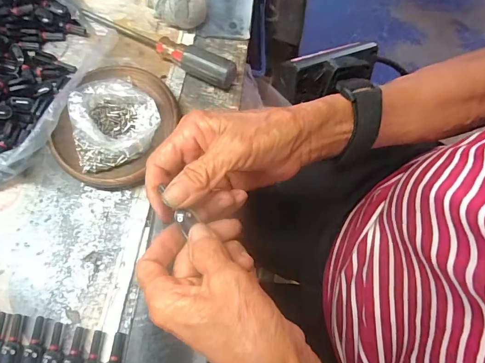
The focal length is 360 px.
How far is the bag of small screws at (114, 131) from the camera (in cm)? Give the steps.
Opposite edges: (114, 78), (114, 169)
Real size: about 7.9 cm
Size in the image = 169 - 78 = 91 px
Distance = focal length * real size / size in the image = 360 * 7.9 / 91 = 31.3 cm
